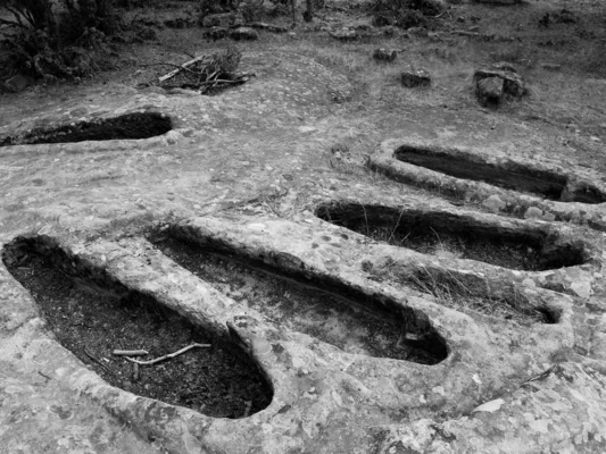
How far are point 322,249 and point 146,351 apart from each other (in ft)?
6.60

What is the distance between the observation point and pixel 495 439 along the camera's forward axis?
3419mm

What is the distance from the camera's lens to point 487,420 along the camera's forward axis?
3536 mm

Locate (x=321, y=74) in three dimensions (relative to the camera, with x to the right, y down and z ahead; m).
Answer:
(0.41, -3.44, 11.51)

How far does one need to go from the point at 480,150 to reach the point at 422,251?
2663 mm

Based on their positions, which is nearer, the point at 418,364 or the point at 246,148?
the point at 418,364

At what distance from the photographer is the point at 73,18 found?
13.1 metres

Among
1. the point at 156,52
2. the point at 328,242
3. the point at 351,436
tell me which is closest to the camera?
the point at 351,436

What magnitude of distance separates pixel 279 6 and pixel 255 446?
626 inches

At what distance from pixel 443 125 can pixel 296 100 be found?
292 cm

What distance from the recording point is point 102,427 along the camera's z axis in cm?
353

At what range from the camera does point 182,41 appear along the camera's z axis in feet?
46.5

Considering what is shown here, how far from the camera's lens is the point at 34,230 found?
5.69 metres

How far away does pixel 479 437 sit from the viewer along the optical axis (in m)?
3.42

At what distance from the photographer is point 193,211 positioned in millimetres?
6262

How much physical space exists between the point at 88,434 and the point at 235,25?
45.2 feet

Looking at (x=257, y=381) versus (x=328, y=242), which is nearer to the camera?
(x=257, y=381)

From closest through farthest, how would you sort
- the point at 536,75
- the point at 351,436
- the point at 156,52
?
the point at 351,436 < the point at 536,75 < the point at 156,52

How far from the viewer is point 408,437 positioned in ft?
11.1

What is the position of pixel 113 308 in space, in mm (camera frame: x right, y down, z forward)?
(-1966, 841, 5261)

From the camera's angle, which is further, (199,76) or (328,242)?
(199,76)

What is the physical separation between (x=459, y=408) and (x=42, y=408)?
302 cm

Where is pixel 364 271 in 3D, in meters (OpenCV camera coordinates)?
(0.62, 0.45, 5.17)
